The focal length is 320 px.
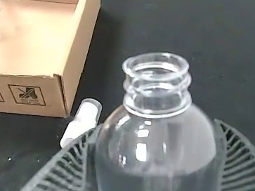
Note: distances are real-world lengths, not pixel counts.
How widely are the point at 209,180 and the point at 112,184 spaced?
3.0cm

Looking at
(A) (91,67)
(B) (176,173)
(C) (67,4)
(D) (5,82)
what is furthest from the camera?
(C) (67,4)

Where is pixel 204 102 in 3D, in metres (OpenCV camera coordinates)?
(0.065, 0.006, 0.263)

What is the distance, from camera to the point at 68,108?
0.250 meters

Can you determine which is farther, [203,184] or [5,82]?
[5,82]

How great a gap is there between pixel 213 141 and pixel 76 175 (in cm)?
4.5

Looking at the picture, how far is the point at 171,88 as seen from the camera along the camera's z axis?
0.317 ft

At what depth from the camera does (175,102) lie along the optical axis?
3.89 inches

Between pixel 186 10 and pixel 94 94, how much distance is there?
0.139 metres

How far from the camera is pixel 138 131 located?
10.0 centimetres

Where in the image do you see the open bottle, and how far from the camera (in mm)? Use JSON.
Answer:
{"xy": [156, 126], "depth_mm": 99}

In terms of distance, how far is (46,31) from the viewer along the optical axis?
311 mm

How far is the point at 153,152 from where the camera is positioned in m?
0.097

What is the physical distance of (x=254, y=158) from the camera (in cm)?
9.8

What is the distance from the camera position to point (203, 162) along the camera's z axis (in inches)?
3.87

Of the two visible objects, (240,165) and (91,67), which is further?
(91,67)

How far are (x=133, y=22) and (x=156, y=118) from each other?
234mm

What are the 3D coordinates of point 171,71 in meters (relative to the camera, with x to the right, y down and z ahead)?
(0.014, -0.008, 0.099)
